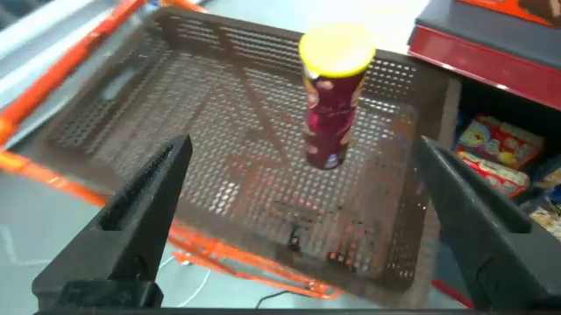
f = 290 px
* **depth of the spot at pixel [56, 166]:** 403 mm
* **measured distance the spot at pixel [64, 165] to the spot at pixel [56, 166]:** 11 mm
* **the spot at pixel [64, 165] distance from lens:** 414 mm
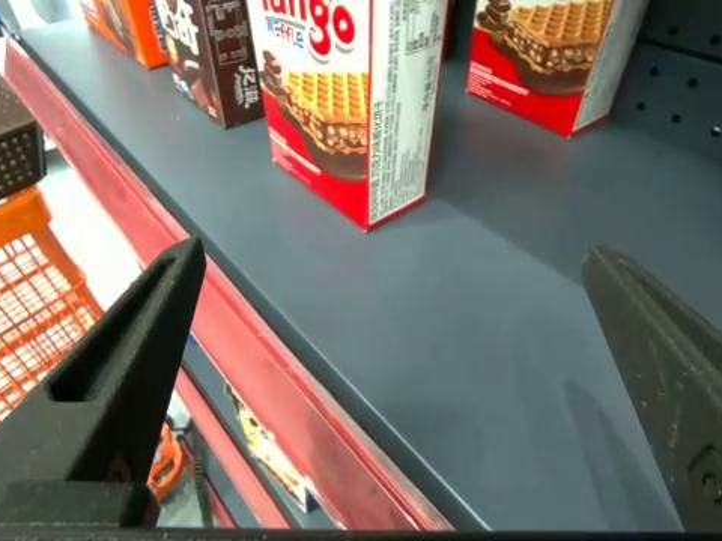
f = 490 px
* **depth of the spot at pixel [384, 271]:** 257 mm
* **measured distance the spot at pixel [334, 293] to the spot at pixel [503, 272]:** 88 mm
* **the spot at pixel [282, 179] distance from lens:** 311 mm
